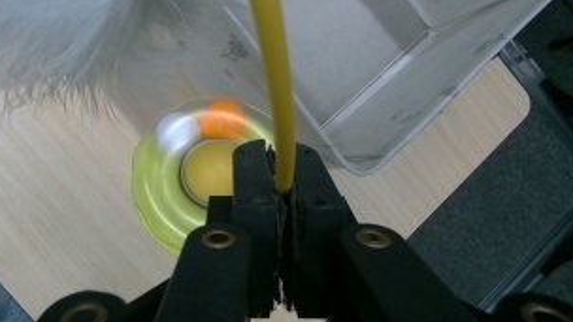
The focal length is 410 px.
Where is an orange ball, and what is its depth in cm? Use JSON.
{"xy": [223, 119], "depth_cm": 17.5}
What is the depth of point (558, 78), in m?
1.246
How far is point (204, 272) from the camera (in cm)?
6.5
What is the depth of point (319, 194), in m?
0.084
